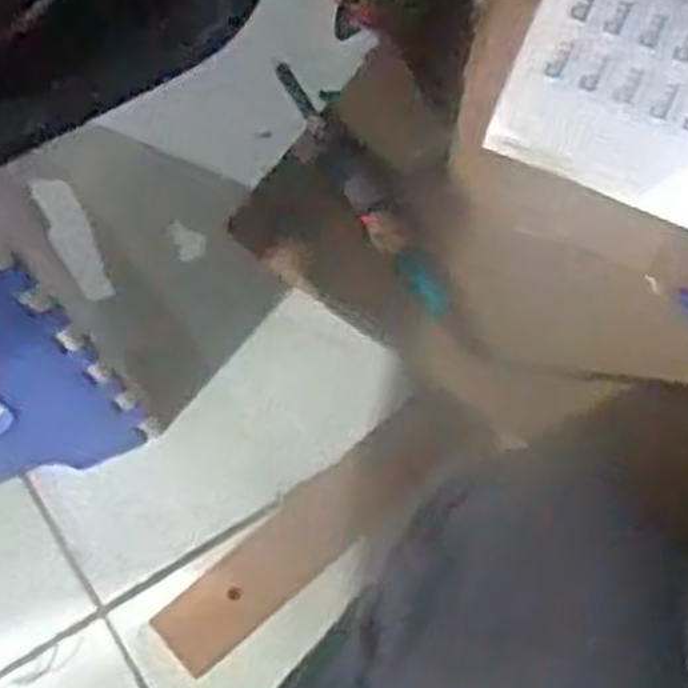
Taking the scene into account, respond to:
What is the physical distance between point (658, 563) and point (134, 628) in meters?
0.313

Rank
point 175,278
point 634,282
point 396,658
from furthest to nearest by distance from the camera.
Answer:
point 175,278 → point 634,282 → point 396,658

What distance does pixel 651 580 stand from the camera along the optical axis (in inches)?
17.00

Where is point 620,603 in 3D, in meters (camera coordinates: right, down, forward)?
(0.113, 0.106, 0.427)

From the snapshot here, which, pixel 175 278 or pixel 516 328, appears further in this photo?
pixel 175 278

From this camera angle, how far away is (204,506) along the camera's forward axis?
2.090ft

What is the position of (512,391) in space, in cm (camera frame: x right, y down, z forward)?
(9.5, 2.7, 59.5)

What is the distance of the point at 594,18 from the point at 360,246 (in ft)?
0.660

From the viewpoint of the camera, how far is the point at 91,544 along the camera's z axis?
0.627 m

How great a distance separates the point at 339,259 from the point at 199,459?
156 millimetres

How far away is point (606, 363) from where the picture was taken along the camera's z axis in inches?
23.14

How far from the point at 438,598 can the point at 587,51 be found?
0.230 metres

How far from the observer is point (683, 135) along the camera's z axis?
1.394ft

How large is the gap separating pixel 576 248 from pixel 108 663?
1.151 ft

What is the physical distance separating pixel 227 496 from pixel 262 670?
0.106 meters

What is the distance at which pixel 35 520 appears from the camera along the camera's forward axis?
2.076ft

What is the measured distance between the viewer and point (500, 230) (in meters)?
0.590

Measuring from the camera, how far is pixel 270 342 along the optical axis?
67.4 cm

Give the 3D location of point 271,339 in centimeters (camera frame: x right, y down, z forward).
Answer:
(-4.6, -0.3, 67.5)

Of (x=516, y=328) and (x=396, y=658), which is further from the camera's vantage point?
(x=516, y=328)

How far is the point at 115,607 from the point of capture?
61.3 centimetres

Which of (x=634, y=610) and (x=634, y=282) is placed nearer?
(x=634, y=610)

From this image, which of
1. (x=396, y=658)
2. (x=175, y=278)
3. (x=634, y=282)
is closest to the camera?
(x=396, y=658)
